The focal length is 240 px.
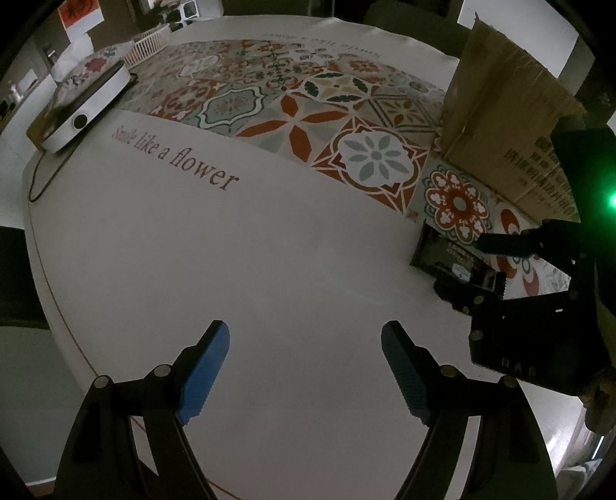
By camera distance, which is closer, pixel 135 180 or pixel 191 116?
pixel 135 180

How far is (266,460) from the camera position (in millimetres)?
117

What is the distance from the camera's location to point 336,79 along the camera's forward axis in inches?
9.61

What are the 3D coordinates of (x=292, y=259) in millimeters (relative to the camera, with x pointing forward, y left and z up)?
(164, 9, 2)

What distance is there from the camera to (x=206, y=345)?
90mm

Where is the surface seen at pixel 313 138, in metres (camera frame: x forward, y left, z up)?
(0.202, -0.008, 0.117)

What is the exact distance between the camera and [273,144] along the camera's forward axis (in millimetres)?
200

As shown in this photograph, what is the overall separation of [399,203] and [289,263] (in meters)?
0.102

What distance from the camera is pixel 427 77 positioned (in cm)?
26.4

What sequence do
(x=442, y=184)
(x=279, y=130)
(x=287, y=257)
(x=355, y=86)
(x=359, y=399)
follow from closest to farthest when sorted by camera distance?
(x=359, y=399), (x=287, y=257), (x=442, y=184), (x=279, y=130), (x=355, y=86)

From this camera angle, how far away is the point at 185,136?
0.210m

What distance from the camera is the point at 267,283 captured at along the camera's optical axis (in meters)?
0.158

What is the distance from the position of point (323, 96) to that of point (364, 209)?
164mm

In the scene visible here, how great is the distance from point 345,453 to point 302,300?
4.46 inches

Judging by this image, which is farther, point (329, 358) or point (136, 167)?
point (136, 167)

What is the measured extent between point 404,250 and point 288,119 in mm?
172

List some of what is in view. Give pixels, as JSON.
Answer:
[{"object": "black button", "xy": [80, 121]}, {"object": "thin black cable", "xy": [47, 184]}]

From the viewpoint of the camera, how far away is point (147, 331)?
0.146m
